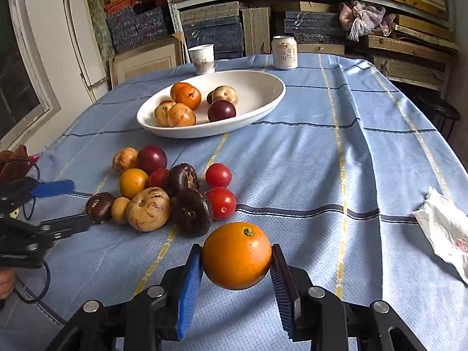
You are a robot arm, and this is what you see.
(1) Imagine someone sliding the tan round fruit at pixel 120,203 over to the orange at pixel 236,251. Right or left, in the image?
Solution: Right.
(2) depth check: moving the paper cup to the tan round fruit at pixel 120,203, does it go closer to the camera or farther from it?
Solution: Closer.
(3) Is the orange at pixel 236,251 over 6 cm wide?
Solution: No.
